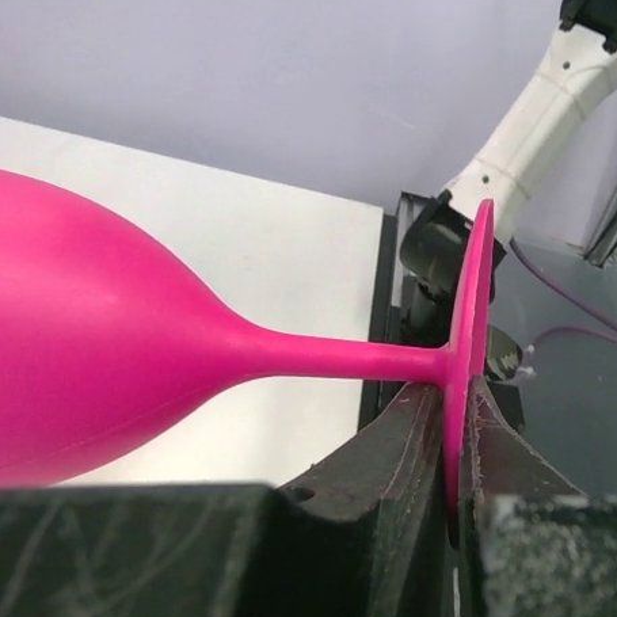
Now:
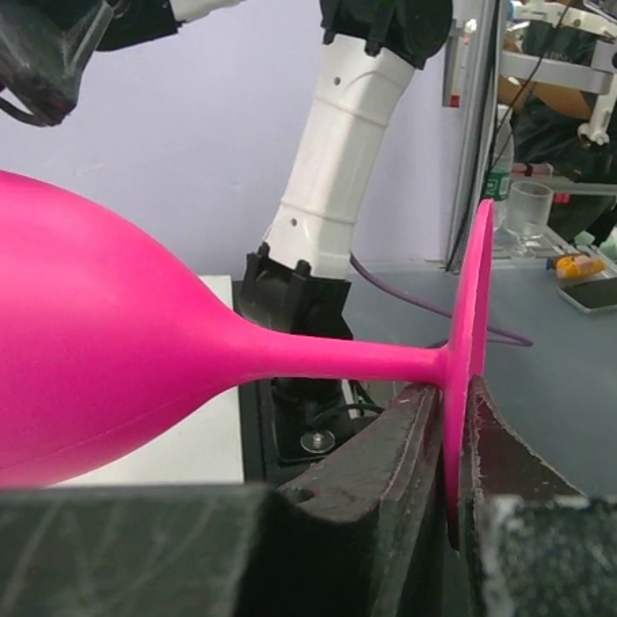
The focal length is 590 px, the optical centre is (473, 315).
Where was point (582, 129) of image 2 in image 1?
out of view
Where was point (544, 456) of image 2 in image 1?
out of view
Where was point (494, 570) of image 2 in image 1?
on the gripper
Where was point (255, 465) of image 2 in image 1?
[372, 394]
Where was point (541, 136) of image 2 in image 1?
out of view
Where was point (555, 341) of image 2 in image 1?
out of view
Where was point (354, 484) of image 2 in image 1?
on the gripper
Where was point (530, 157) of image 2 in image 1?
out of view
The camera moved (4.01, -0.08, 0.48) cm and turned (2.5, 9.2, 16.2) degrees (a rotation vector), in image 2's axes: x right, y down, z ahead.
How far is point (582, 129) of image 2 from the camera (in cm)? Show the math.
Same point in image 1: out of view, so can't triangulate
Depth by eye ≈ 146.2 cm
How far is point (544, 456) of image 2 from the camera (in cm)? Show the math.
Same point in image 1: out of view, so can't triangulate
Depth by eye ≈ 57.4 cm
